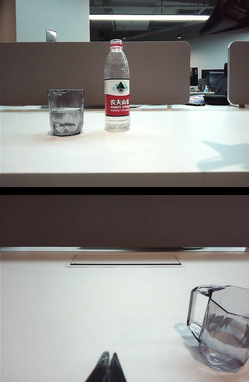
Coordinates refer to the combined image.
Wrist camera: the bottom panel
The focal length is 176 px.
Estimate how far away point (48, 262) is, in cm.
61.2
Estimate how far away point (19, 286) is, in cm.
46.8
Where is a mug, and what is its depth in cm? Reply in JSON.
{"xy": [223, 327], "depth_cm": 22.3}
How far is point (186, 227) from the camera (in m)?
0.649
